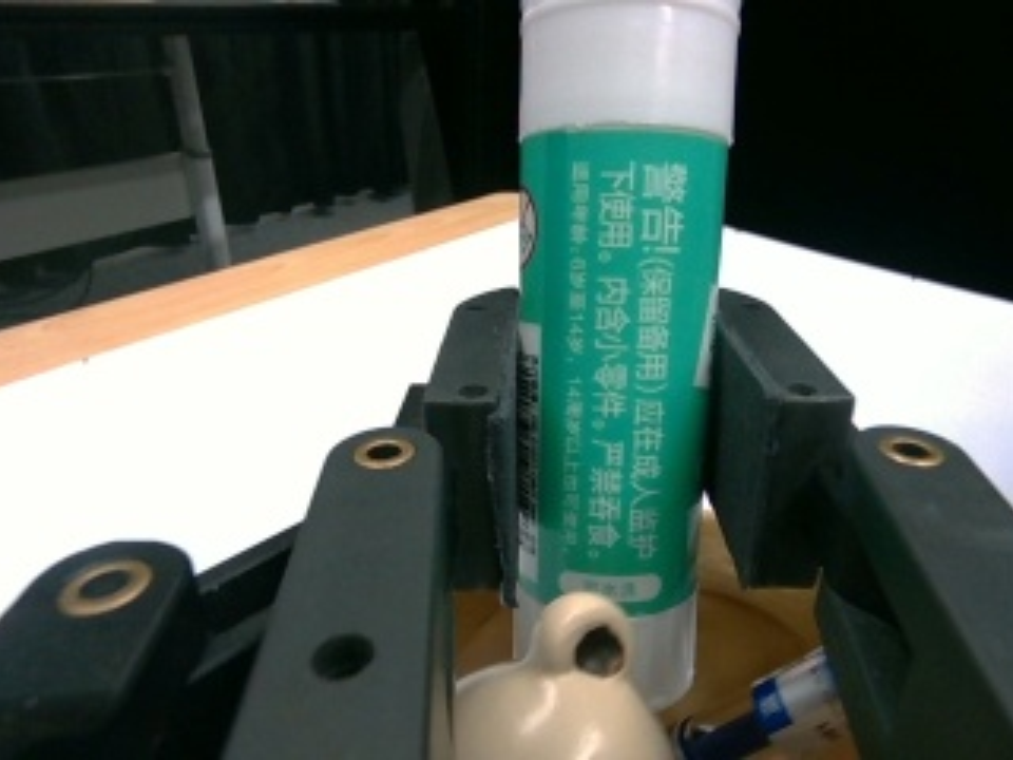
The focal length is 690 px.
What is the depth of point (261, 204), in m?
2.210
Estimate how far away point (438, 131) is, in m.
1.396
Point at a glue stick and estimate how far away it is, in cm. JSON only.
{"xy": [615, 340], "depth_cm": 8.6}
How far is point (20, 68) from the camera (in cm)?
154.3
